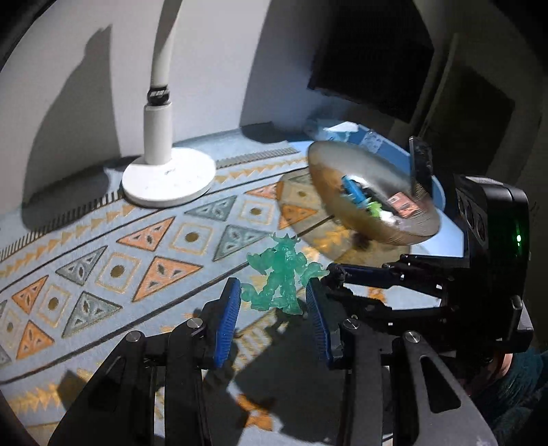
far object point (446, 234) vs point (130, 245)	point (446, 234)
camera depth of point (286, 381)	151 millimeters
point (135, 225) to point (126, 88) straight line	237 millimeters
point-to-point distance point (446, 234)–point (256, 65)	616 millimeters
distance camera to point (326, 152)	384 millimeters
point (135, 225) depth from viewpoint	230 millimeters
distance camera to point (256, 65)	352 millimeters
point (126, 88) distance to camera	227 millimeters
